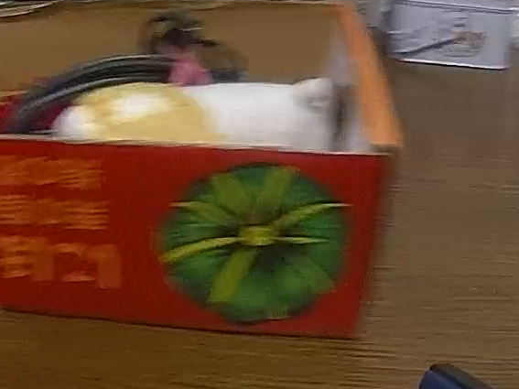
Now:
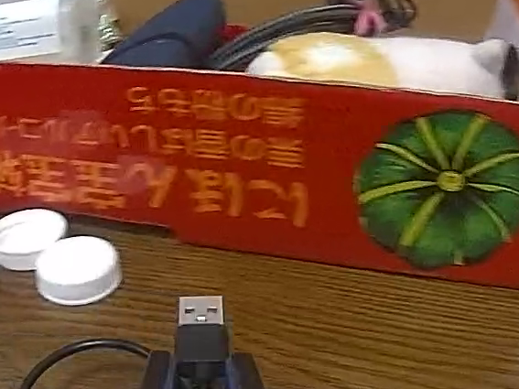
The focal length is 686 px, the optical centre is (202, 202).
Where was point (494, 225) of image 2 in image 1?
[309, 277]
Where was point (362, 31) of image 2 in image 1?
[178, 79]
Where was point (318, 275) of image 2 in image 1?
[133, 337]
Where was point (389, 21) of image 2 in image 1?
[209, 66]
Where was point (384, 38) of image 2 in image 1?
[199, 86]
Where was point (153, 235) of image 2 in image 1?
out of view
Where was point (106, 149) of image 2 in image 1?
out of view
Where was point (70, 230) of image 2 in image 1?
out of view
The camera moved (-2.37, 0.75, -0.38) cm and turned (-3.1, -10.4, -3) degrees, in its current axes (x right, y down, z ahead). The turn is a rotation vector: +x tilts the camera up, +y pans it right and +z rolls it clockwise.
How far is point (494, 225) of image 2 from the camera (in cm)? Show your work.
Match in image 1: (309, 277)
Lens distortion: too large to triangulate
Estimated depth ~ 20.7 cm
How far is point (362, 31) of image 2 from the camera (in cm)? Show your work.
Match in image 1: (178, 79)
Lens distortion: too large to triangulate
Estimated depth ~ 29.0 cm
